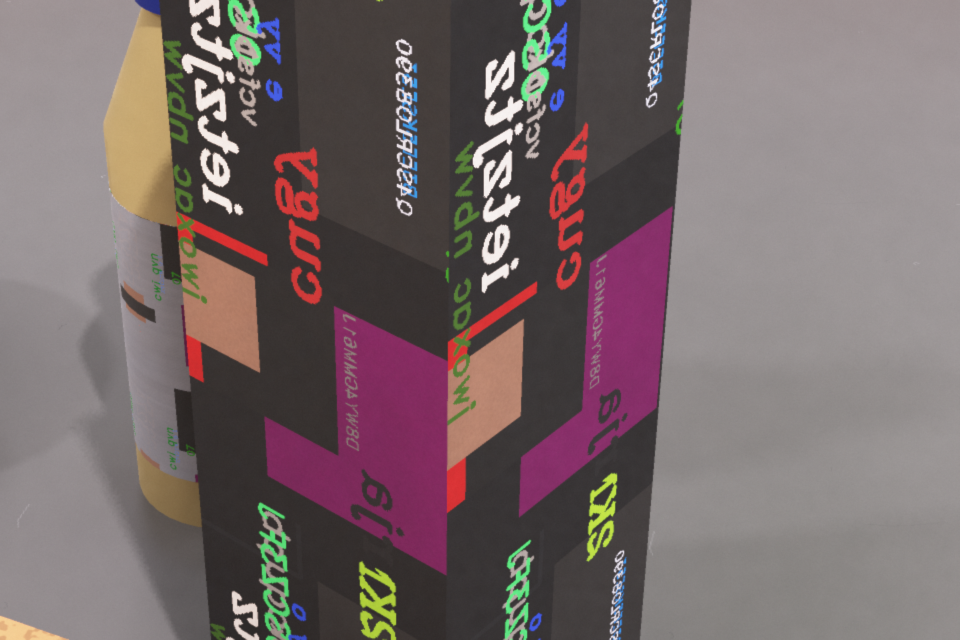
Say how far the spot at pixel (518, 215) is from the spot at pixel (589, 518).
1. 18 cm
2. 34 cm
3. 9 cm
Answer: 3. 9 cm
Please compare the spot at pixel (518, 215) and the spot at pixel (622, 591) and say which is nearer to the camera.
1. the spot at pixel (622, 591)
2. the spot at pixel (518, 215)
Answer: 2. the spot at pixel (518, 215)
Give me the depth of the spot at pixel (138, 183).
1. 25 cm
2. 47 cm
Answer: 2. 47 cm
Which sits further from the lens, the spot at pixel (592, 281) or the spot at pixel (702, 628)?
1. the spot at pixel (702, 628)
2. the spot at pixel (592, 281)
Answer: 1. the spot at pixel (702, 628)
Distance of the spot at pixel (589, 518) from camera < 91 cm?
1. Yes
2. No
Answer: 1. Yes
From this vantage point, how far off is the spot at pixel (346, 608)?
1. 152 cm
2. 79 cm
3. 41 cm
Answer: 3. 41 cm
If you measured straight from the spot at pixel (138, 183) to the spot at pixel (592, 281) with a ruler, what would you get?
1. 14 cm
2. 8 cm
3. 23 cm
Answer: 1. 14 cm
